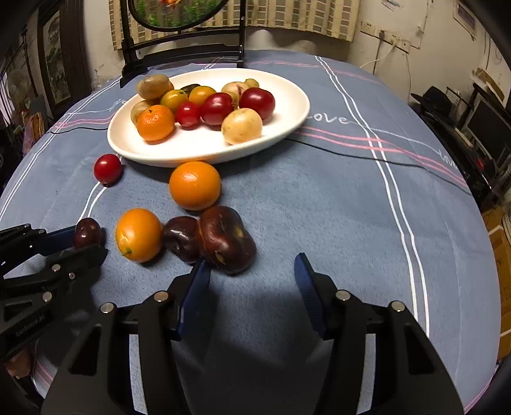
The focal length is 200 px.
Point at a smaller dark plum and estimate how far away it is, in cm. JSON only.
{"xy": [182, 237], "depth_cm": 11.3}
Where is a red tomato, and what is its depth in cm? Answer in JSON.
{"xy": [108, 168], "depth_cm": 15.3}
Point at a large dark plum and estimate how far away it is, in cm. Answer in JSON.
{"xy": [224, 239], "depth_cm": 10.2}
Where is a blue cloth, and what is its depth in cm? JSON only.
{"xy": [335, 197], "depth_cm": 15.9}
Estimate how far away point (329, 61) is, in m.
0.439
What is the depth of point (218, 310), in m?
0.107
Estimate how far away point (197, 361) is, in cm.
8.7
